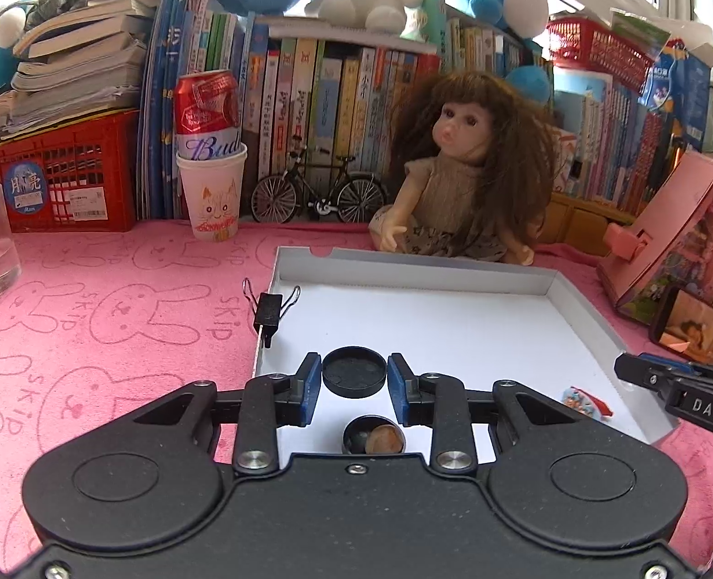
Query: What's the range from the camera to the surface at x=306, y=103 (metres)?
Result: About 0.373 metres.
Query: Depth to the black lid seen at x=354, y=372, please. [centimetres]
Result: Depth: 16.5 centimetres.
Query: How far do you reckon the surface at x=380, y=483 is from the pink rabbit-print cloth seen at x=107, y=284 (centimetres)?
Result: About 31.7 centimetres, straight-line.
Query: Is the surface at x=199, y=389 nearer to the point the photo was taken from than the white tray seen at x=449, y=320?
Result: yes
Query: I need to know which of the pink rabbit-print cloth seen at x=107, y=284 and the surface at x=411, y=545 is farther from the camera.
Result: The pink rabbit-print cloth seen at x=107, y=284 is further away.
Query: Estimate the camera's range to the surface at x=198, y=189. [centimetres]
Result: It's roughly 31.1 centimetres from the lens.
